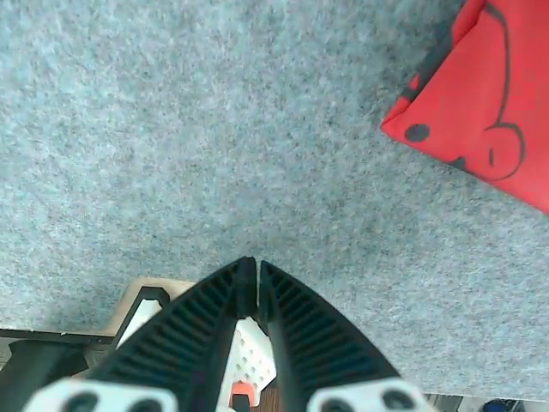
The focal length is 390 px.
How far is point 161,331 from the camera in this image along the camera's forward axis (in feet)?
0.309

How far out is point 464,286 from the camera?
0.223m

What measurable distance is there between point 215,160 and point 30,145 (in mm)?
94

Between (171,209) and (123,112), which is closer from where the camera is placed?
(123,112)

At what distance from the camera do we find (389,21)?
15.4 cm

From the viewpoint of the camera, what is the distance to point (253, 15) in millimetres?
156

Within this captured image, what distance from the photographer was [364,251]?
21.4 cm

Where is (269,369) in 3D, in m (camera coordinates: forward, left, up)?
(0.250, 0.009, -0.105)

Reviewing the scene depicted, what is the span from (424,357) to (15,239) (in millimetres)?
266

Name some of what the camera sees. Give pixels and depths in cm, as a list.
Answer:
- red printed shirt [480,103]: 15.0 cm

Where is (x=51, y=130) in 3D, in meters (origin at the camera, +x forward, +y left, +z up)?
(0.190, 0.113, 0.037)

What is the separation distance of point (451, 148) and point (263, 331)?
6.40 inches

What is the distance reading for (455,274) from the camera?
0.218 meters

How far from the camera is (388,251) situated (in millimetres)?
213

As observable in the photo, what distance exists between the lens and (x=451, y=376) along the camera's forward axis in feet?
0.870

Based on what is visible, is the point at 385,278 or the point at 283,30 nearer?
the point at 283,30

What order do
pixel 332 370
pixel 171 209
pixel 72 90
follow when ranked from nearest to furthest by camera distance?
pixel 332 370, pixel 72 90, pixel 171 209

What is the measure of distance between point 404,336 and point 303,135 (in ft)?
0.492
